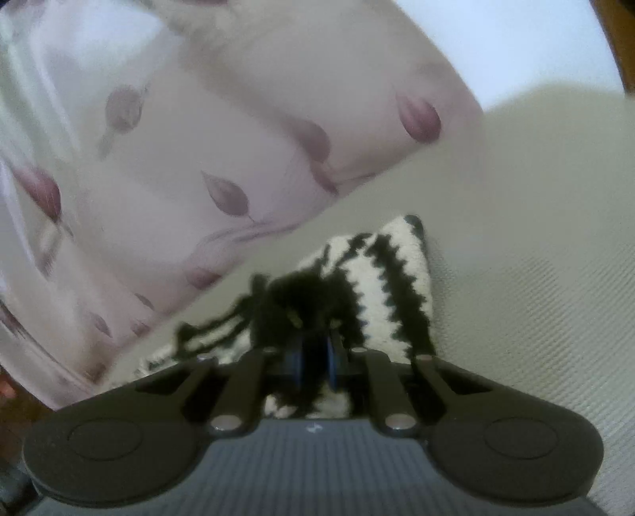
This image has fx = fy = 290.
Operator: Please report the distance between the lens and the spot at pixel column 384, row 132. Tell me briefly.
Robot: It's about 13.8 inches away.
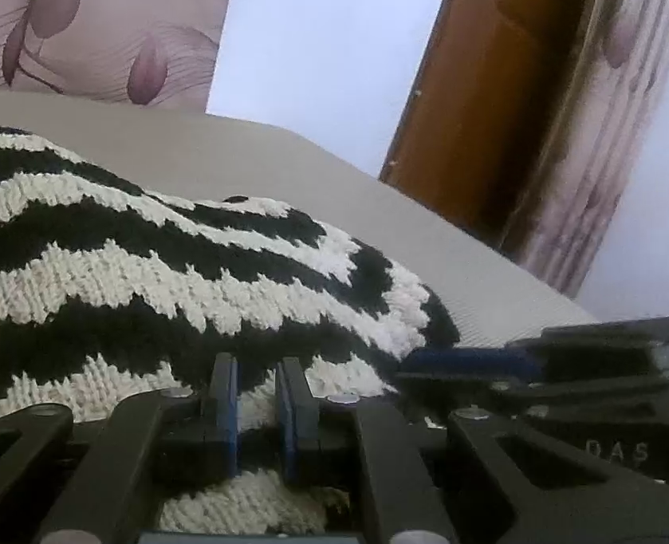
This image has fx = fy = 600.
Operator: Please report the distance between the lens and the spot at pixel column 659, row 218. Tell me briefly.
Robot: It's about 54.6 inches away.
